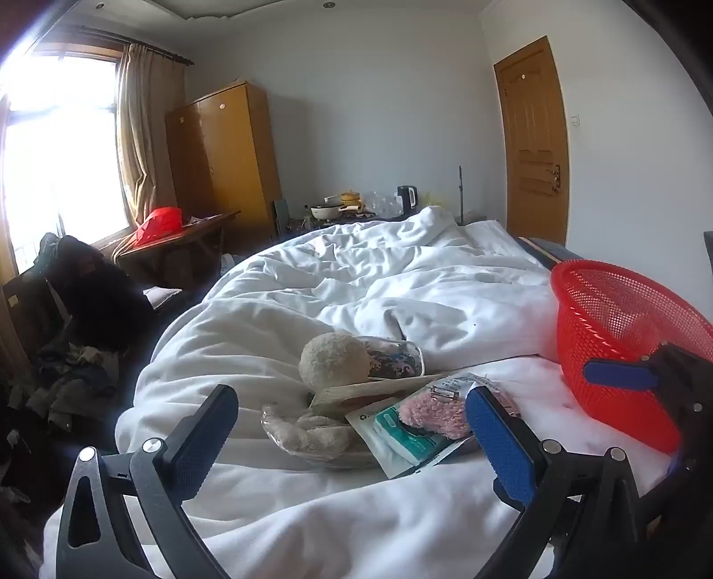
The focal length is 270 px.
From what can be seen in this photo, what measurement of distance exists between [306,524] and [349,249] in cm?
81.9

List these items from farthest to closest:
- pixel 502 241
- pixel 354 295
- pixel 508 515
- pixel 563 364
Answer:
pixel 502 241, pixel 354 295, pixel 563 364, pixel 508 515

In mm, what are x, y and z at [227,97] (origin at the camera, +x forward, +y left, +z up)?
(1571, 1018, 1718)

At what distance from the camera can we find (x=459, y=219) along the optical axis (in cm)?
239.8

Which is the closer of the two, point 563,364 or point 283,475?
point 283,475

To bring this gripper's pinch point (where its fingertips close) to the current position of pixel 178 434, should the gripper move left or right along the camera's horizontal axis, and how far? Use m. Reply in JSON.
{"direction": "left", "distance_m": 0.056}

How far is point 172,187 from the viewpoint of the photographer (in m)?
1.861

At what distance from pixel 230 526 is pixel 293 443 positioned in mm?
83

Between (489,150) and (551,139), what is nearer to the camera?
(551,139)

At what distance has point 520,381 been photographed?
0.850 feet

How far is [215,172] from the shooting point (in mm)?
1892

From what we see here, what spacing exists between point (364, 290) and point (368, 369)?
49.2 cm

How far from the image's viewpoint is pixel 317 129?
2144 mm

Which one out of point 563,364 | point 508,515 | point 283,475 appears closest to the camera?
point 508,515

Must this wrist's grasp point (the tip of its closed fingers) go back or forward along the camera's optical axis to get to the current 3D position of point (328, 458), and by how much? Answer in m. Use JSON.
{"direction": "forward", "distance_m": 0.060}

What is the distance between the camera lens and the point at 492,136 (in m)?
2.064

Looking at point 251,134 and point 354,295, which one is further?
point 251,134

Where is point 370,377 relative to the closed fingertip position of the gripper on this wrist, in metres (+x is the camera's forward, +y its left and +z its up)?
(0.164, -0.020, -0.042)

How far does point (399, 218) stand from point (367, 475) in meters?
2.044

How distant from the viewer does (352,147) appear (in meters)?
2.215

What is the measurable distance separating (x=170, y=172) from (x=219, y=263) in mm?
1197

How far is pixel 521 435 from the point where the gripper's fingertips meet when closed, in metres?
0.083

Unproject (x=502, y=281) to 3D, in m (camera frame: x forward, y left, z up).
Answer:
(0.586, -0.363, 0.063)

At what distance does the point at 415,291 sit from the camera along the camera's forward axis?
555 millimetres

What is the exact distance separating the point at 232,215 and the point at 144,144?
1.006 m

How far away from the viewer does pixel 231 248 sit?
208.7 centimetres

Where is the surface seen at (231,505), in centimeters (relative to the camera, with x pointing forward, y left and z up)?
(14.5, 8.8, -14.4)
